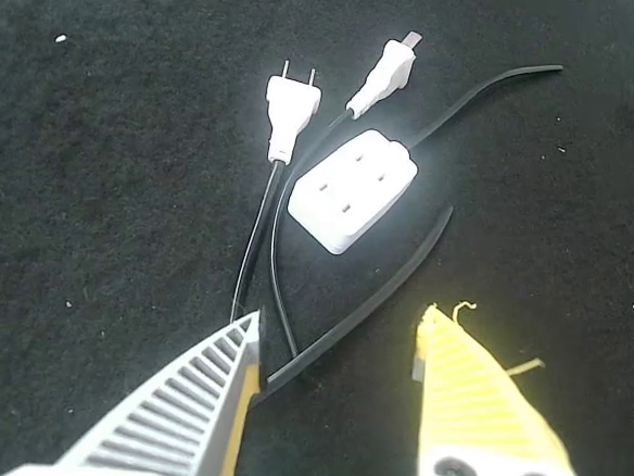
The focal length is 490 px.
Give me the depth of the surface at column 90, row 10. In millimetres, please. About 224 millimetres
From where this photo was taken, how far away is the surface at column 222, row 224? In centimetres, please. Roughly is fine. About 19 centimetres
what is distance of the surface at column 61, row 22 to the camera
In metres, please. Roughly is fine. About 0.22 metres
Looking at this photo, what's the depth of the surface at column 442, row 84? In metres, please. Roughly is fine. About 0.25 metres
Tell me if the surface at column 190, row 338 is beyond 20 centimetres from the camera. No
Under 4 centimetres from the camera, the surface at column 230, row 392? No
